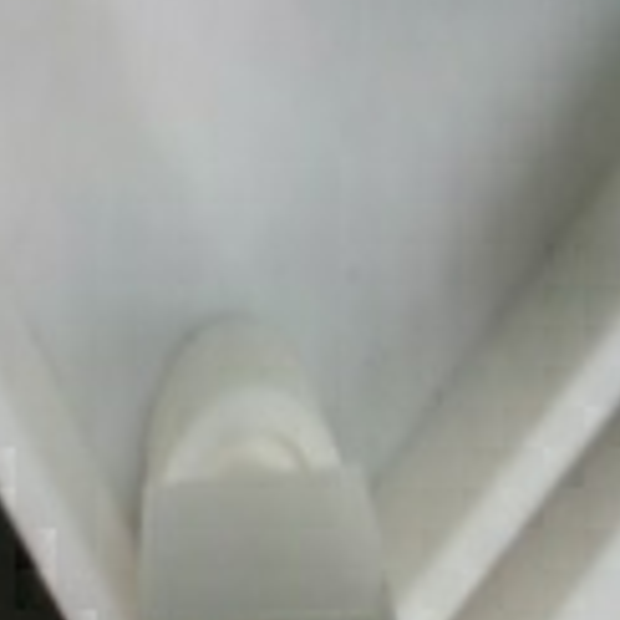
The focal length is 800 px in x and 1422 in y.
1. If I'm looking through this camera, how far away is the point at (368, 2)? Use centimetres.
14.4 cm
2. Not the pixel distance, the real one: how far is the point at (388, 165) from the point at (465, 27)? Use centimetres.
1.9 cm
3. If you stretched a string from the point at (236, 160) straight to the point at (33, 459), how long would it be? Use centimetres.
4.8 cm
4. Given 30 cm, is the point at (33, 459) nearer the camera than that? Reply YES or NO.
YES
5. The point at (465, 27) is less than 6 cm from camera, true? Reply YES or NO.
NO
